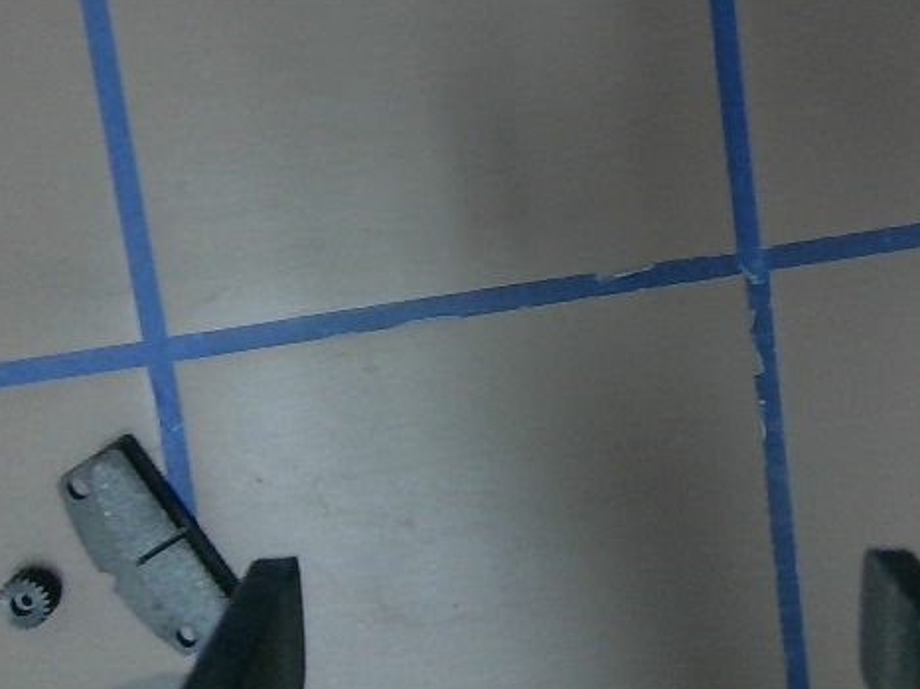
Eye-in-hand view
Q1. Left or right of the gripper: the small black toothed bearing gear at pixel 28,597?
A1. Left!

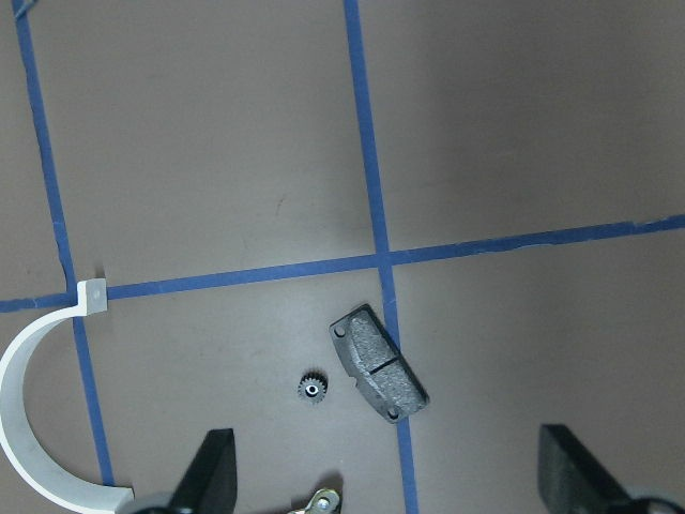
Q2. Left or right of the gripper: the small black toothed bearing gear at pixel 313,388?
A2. Left!

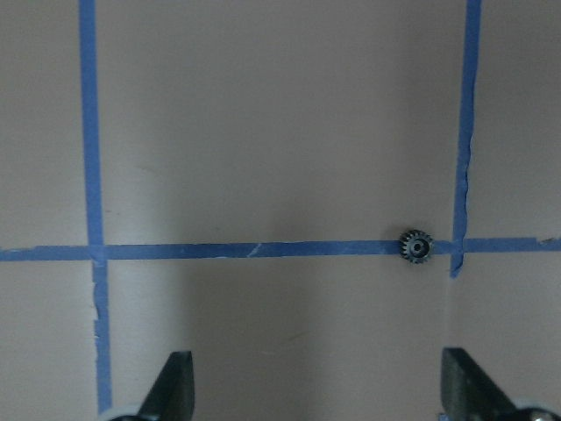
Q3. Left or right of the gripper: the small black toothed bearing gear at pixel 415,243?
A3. Right!

